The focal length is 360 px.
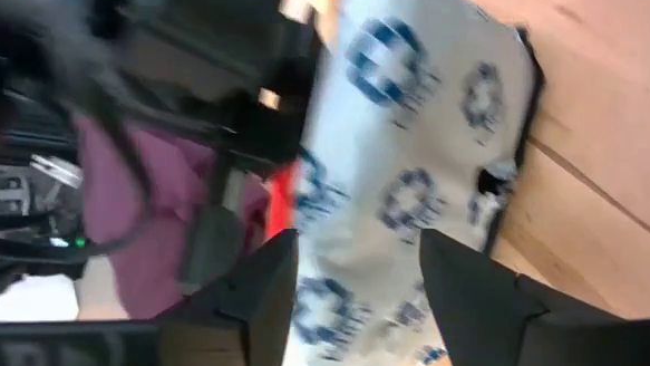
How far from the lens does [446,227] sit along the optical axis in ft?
0.481

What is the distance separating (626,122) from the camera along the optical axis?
0.150 m

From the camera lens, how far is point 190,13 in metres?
0.106

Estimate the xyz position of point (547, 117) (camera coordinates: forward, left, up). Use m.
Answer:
(0.170, -0.106, 0.031)

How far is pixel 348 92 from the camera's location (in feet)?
0.376

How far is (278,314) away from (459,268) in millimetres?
42

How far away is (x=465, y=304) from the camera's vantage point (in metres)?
0.079

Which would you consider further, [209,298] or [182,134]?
[182,134]

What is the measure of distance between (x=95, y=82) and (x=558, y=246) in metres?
0.205

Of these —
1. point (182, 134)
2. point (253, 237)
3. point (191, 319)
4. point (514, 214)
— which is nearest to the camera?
point (191, 319)

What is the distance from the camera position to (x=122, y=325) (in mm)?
34

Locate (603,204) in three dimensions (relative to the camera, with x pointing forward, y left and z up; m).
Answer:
(0.153, -0.121, -0.009)

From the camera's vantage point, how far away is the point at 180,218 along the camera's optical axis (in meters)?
0.280

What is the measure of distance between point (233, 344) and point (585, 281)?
0.167 meters

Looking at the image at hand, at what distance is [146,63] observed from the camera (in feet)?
0.397

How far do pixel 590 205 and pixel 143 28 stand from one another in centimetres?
18.7

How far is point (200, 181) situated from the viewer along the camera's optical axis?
297mm

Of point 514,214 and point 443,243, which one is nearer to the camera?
point 443,243

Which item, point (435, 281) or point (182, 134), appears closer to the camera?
point (435, 281)

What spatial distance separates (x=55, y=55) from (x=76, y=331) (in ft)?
0.427

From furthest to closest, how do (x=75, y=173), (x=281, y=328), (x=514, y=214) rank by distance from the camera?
(x=75, y=173) > (x=514, y=214) > (x=281, y=328)

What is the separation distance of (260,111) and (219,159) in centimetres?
2.6

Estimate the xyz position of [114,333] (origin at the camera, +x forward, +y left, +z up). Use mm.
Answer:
(33, 20, -14)
